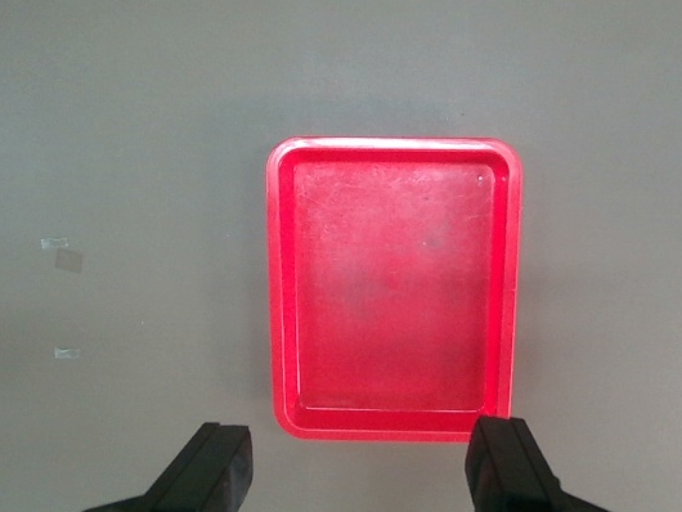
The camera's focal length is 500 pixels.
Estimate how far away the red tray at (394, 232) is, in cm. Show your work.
Actual size ≈ 32.8 cm
Edges: (391, 439), (394, 139)
Size in pixels = √((394 - 391)² + (439 - 139)²) = 300 px
Distance = focal length × actual size / size in pixels = 500 × 32.8 / 300 = 54.7 cm
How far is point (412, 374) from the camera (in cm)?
57.5
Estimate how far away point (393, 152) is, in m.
0.519
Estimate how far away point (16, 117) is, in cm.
54.1
